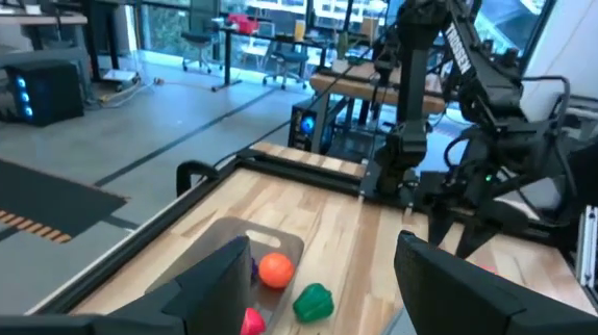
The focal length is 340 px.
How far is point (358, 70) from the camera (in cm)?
245.4
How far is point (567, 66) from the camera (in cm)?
393.2
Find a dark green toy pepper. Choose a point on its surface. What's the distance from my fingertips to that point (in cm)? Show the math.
Where the fingertips would meet: pixel (321, 249), depth ≈ 11.0 cm
Dark green toy pepper: pixel (313, 305), depth ≈ 44.4 cm
Ahead = object depth − fingertip depth = 44.4 − 11.0 = 33.4 cm
Right of the fingertips ≈ 2.0 cm
Down from the fingertips ≈ 13.2 cm
Distance = √(ahead² + right² + down²) = √(33.4² + 2.0² + 13.2²) = 36.0 cm
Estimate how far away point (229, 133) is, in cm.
342.4
